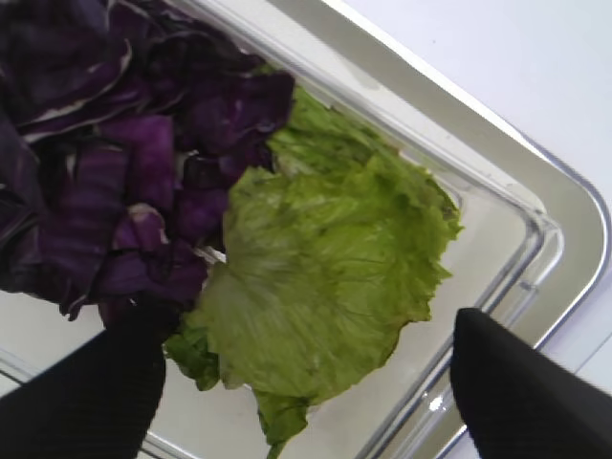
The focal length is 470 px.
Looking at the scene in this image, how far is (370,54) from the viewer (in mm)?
169

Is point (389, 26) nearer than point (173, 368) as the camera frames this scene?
Yes

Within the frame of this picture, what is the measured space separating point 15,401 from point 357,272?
110mm

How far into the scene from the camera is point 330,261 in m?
0.157

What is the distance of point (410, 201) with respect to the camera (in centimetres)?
15.2

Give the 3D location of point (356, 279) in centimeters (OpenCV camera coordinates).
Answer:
(1.7, 2.3, 16.6)

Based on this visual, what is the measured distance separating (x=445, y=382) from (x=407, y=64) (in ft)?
0.435

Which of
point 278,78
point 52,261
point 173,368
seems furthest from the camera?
point 173,368

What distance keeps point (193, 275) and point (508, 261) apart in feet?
0.416

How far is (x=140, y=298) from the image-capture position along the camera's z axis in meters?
0.187

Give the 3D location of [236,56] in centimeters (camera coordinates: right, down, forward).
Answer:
(-2.3, -5.1, 15.0)

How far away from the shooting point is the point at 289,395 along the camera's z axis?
0.550ft

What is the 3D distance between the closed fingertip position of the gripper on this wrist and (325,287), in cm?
4.3

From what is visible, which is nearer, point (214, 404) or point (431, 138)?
point (431, 138)

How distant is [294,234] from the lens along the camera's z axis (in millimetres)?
148

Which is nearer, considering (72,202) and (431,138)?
(72,202)

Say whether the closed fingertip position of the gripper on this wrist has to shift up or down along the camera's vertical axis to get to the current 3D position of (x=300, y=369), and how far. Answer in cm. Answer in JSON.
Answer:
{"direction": "down", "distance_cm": 2.1}

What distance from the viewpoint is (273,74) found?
0.152 m

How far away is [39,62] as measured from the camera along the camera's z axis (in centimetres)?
15.3

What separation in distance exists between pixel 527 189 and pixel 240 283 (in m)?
0.116

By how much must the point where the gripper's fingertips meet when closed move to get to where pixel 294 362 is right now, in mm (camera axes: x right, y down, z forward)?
(-5, 19, 44)

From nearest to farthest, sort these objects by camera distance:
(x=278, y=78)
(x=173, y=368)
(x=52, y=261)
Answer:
(x=278, y=78) → (x=52, y=261) → (x=173, y=368)

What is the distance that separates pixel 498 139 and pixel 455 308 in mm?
72

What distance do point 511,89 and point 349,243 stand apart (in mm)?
84

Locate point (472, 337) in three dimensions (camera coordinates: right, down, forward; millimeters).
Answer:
(37, 27, 105)

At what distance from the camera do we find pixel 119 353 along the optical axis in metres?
0.094

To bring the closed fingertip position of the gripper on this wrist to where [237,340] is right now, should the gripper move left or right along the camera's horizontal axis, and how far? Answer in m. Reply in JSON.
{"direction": "left", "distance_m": 0.024}
